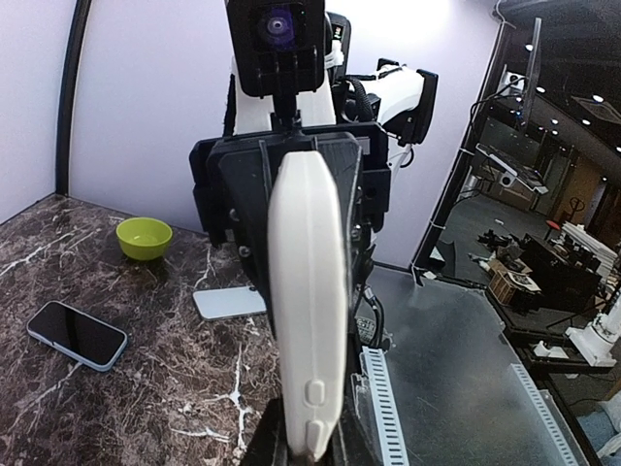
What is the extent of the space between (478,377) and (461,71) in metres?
0.664

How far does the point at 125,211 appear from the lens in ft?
2.691

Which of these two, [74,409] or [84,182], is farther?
[84,182]

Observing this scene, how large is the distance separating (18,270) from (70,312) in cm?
17.1

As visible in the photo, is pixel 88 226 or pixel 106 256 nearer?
pixel 106 256

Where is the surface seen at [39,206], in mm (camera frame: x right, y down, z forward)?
(-643, -69, 635)

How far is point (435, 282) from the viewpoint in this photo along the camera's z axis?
868mm

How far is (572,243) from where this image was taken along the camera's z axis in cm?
309.6

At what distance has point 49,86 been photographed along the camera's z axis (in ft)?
1.956

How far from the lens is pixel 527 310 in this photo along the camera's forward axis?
2650mm

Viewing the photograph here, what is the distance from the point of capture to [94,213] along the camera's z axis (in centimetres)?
69.3

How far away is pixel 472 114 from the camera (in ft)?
2.234

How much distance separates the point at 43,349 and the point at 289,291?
47.6 cm

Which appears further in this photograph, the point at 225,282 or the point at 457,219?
the point at 457,219

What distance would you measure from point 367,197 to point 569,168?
19.369 ft

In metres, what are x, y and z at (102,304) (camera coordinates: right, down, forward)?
(-0.322, 0.112, 0.461)

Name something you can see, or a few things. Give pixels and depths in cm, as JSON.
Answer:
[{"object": "white phone case", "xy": [229, 303], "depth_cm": 55.9}]

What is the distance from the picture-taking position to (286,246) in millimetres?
61
